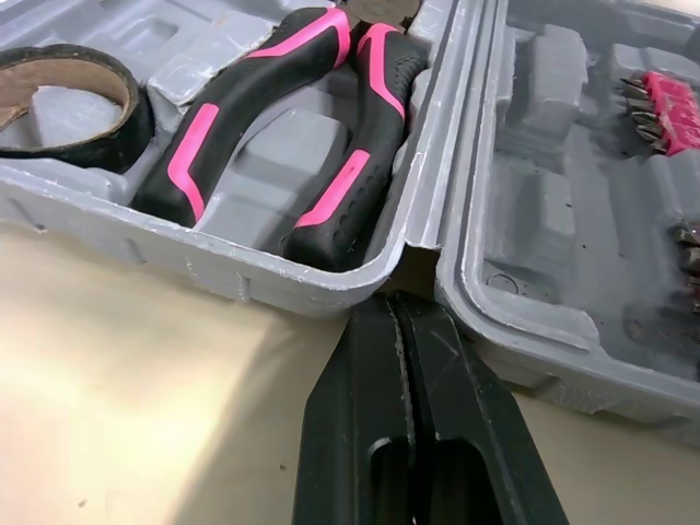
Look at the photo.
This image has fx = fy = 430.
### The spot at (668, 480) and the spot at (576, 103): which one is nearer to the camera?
spot at (668, 480)

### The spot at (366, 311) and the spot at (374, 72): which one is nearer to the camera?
spot at (366, 311)

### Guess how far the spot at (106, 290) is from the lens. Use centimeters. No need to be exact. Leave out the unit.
9

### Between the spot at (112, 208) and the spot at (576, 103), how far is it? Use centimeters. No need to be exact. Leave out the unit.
14

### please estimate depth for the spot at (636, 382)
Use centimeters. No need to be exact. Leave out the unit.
7

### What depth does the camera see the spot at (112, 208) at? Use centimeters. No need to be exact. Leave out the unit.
8

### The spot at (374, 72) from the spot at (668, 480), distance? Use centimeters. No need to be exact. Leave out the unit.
12

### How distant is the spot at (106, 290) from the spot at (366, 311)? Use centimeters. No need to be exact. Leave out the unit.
5

